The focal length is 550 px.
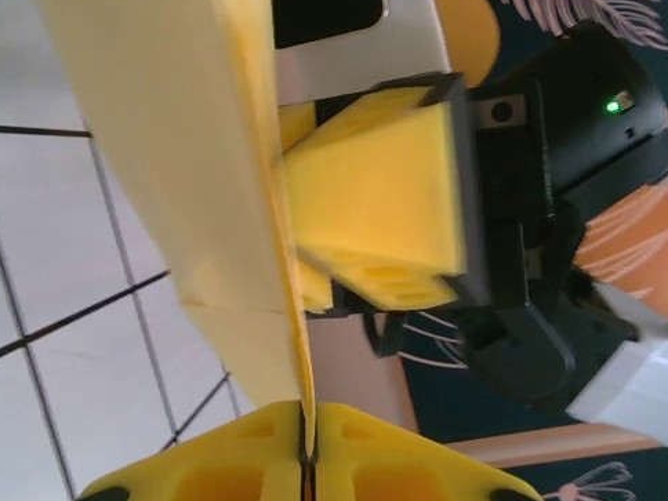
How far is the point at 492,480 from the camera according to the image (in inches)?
2.67

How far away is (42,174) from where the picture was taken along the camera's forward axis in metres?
0.276

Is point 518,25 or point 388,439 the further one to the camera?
point 518,25

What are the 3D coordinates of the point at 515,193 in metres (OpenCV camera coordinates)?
(0.054, -0.017, 0.165)

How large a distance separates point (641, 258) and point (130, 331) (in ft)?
1.870

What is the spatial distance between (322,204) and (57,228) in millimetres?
232

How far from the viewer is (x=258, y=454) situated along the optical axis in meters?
0.073

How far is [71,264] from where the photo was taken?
28.5cm

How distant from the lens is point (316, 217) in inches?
3.91

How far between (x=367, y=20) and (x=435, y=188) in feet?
0.259

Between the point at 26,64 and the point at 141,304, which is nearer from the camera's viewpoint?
the point at 26,64

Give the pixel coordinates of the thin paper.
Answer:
[158,102]

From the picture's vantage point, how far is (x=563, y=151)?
0.719ft

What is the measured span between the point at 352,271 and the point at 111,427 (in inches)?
9.14

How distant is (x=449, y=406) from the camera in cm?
71.7

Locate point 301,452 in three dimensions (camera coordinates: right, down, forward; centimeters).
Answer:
(-0.5, 2.7, 7.5)

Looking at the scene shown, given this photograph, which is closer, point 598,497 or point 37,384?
point 37,384

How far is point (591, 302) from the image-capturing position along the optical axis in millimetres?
275
